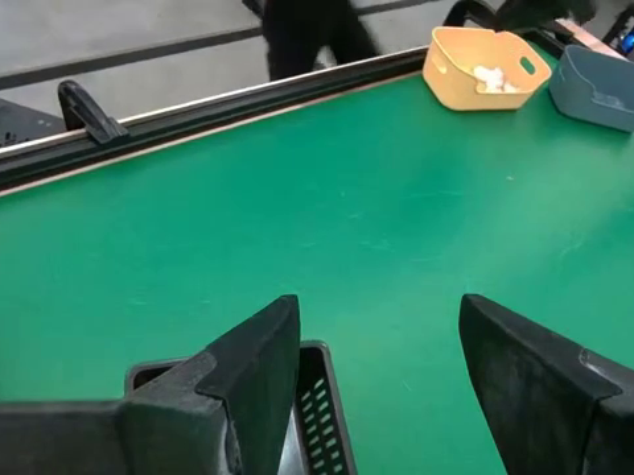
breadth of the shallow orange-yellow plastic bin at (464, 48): 17.4 centimetres
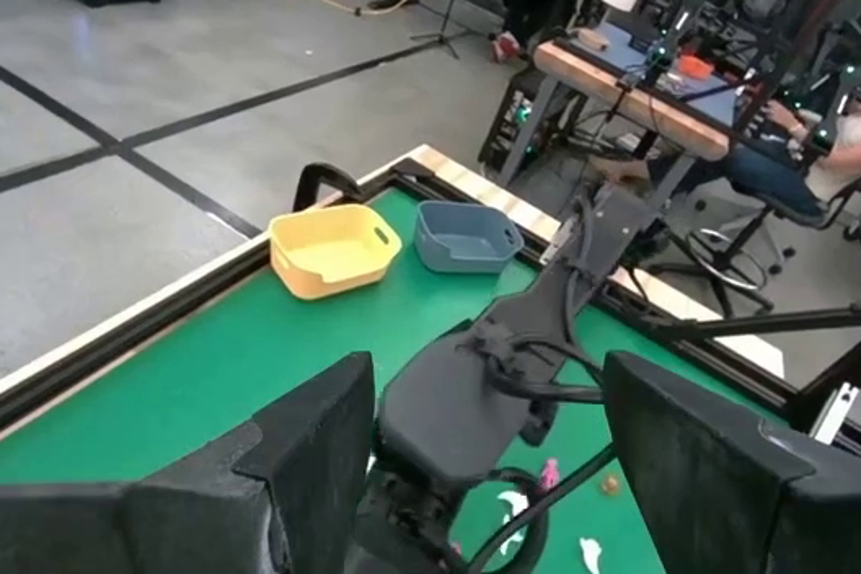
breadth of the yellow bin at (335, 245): 16.9 centimetres
